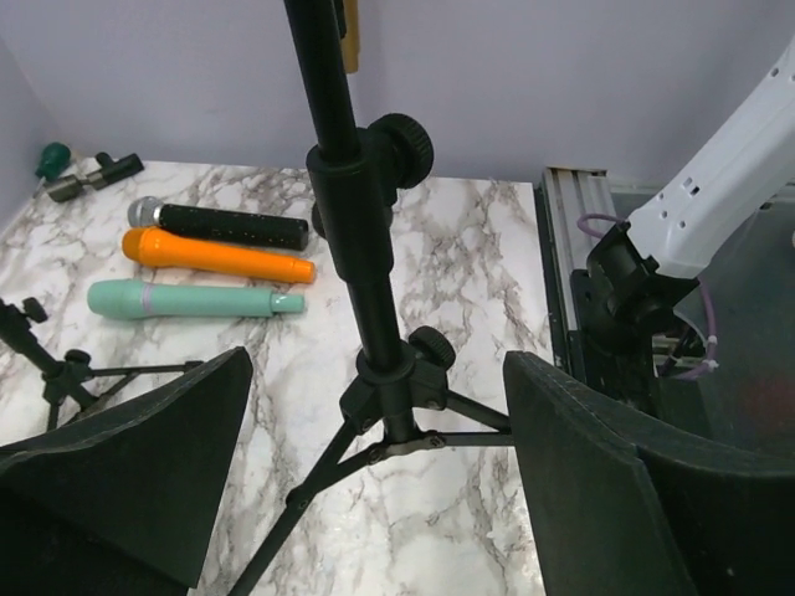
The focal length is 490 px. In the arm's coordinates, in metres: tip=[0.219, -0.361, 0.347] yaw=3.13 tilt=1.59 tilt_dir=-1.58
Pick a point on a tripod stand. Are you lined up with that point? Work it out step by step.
Tripod stand: at (65, 375)
Spot straight below the gripper: (401, 586)
Offset right in the image ≈ -0.300 m
Offset up in the image ≈ 0.152 m
Image right, in the arm's axes = (cos(yaw), sin(yaw)) = (cos(3.13), sin(3.13)) = (-1.000, 0.012)
Image up, in the arm's axes = (-sin(yaw), cos(yaw)) = (-0.012, -1.000)
Move = offset right * image right + offset up * image up = -0.300 * (-1.000, 0.012) + 0.152 * (-0.012, -1.000) = (0.298, -0.156) m
Target = tip + move = (0.219, -0.361) + (0.298, -0.156) = (0.517, -0.517) m
Length of the move = sqrt(0.298^2 + (-0.156)^2) = 0.336 m
Lined up (within 0.02 m)? 0.336 >= 0.02, so no
